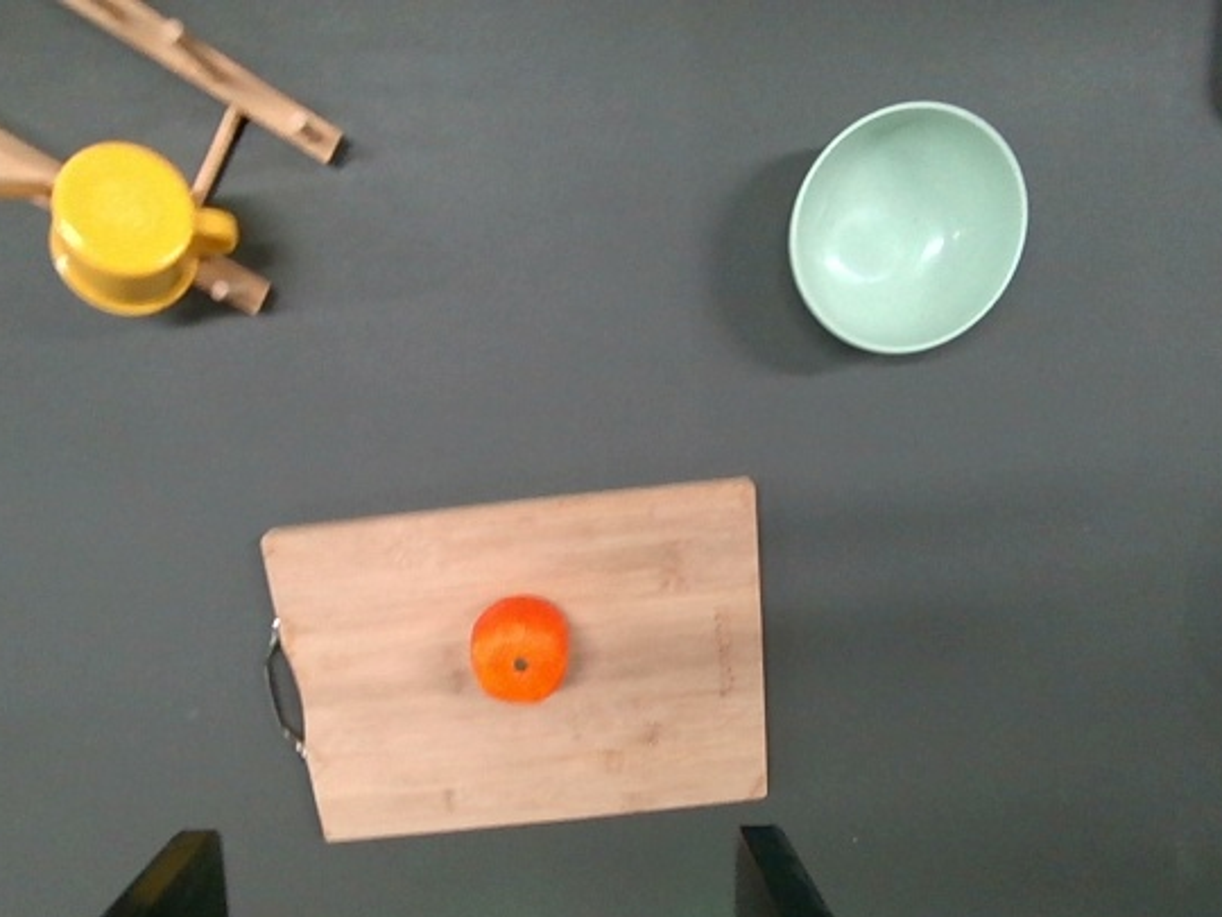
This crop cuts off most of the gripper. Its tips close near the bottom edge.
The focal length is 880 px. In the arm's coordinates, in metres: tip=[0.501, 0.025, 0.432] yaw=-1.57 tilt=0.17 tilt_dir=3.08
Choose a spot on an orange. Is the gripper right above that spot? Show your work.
Orange: pixel (519, 635)
Where the gripper would land: (529, 480)
Offset right in the image ≈ -0.007 m
Offset up in the image ≈ -0.087 m
Image right, in the arm's axes = (cos(yaw), sin(yaw)) = (cos(-1.57), sin(-1.57)) = (0.001, -1.000)
Image up, in the arm's axes = (-sin(yaw), cos(yaw)) = (1.000, 0.001)
Move = offset right × image right + offset up × image up = -0.007 × (0.001, -1.000) + (-0.087) × (1.000, 0.001) = (-0.087, 0.007) m
Goal = tip + move = (0.501, 0.025) + (-0.087, 0.007) = (0.414, 0.032) m
Distance to move = √((-0.087)² + 0.007²) = 0.087 m
Lined up (within 0.02 m)? 0.087 ≥ 0.02, so no
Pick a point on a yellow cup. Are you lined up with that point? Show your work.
Yellow cup: pixel (132, 236)
Where the gripper would land: (529, 480)
Offset right in the image ≈ -0.198 m
Offset up in the image ≈ 0.149 m
Image right, in the arm's axes = (cos(yaw), sin(yaw)) = (cos(-1.57), sin(-1.57)) = (0.001, -1.000)
Image up, in the arm's axes = (-sin(yaw), cos(yaw)) = (1.000, 0.001)
Move = offset right × image right + offset up × image up = -0.198 × (0.001, -1.000) + 0.149 × (1.000, 0.001) = (0.149, 0.198) m
Goal = tip + move = (0.501, 0.025) + (0.149, 0.198) = (0.650, 0.223) m
Distance to move = √(0.149² + 0.198²) = 0.248 m
Lined up (within 0.02 m)? 0.248 ≥ 0.02, so no
